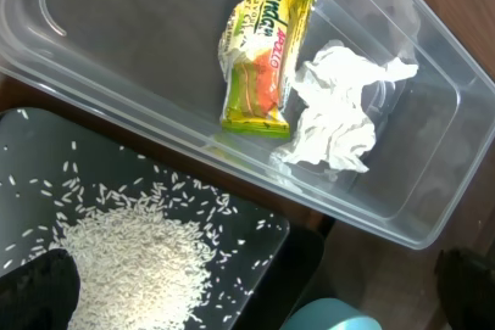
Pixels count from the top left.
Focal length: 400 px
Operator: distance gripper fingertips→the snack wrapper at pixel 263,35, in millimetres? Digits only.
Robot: 180
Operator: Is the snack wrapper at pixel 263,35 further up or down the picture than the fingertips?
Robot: up
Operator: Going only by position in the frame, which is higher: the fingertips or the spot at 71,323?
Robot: the fingertips
